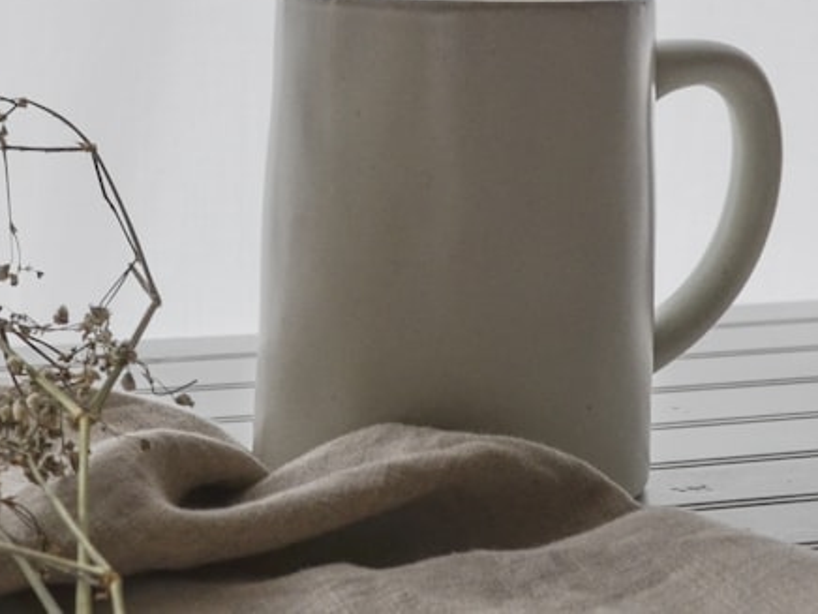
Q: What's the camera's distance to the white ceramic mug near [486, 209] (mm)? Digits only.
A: 649
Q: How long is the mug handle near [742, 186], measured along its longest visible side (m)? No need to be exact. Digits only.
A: 0.07
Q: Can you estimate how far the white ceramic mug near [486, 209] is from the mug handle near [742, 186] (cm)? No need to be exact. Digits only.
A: 8
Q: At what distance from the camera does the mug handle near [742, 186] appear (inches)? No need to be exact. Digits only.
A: 27
